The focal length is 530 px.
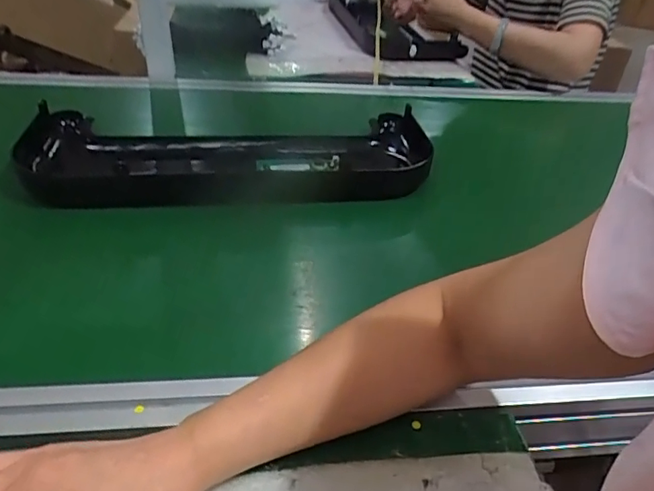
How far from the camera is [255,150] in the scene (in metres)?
0.680

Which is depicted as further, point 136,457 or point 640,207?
point 136,457

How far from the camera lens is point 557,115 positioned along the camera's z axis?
38.46 inches

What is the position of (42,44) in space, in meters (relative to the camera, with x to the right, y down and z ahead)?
(-1.040, -0.739, 1.984)

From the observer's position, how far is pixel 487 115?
927mm

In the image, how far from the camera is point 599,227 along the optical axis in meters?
0.231

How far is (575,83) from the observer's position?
1.110 meters

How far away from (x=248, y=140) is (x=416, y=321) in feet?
1.398

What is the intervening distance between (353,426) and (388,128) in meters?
0.533

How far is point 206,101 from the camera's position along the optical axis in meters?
0.896

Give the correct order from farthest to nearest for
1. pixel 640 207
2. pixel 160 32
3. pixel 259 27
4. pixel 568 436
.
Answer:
pixel 259 27, pixel 160 32, pixel 568 436, pixel 640 207

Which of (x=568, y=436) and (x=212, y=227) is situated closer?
(x=568, y=436)

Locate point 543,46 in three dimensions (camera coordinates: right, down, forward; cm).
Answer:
(41.0, -37.7, 97.6)

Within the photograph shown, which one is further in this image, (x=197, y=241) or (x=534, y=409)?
(x=197, y=241)

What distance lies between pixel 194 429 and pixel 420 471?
15.0cm

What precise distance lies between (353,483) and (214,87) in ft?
2.340

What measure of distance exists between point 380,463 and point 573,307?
16.9cm

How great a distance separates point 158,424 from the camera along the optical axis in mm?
374

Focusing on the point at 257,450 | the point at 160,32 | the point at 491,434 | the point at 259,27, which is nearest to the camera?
the point at 257,450

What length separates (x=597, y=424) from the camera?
16.95 inches

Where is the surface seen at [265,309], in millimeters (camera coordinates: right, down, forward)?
(-76, 81, 666)

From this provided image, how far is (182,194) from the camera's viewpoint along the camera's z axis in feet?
1.934

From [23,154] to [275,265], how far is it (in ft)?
1.175
